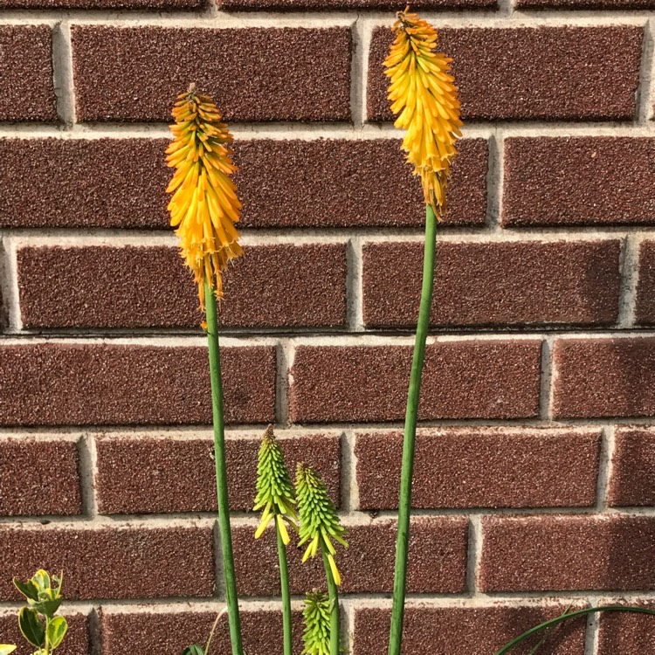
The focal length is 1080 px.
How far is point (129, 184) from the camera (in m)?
0.815
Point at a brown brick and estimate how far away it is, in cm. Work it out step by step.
Pixel: (175, 291)
Edge pixels: (21, 288), (343, 286)
Size in pixels = √((343 - 21)² + (288 - 286)²) = 322 px
Physical size ≈ 24.8 cm
Depth = focal length × physical size / size in pixels = 1080 × 24.8 / 322 = 83.2 cm
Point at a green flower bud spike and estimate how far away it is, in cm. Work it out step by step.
Pixel: (318, 518)
Edge pixels: (303, 464), (336, 583)
Size in pixels = √((336 - 303)² + (583 - 464)²) = 123 px
Physical size ≈ 7.8 cm
Depth = focal length × physical size / size in pixels = 1080 × 7.8 / 123 = 68.5 cm
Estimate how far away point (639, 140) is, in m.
0.822
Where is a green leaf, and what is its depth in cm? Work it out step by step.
Pixel: (31, 626)
Edge pixels: (24, 607), (39, 647)
Size in pixels = √((39 - 24)² + (647 - 607)²) = 43 px
Physical size ≈ 3.0 cm
Depth = focal length × physical size / size in pixels = 1080 × 3.0 / 43 = 75.3 cm
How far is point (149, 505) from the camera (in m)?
0.858
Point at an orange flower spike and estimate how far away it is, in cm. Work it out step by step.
Pixel: (203, 189)
Edge pixels: (192, 85), (203, 306)
Size in pixels = √((203 - 192)² + (306 - 85)²) = 221 px
Physical size ≈ 13.0 cm
Depth = focal length × physical size / size in pixels = 1080 × 13.0 / 221 = 63.5 cm
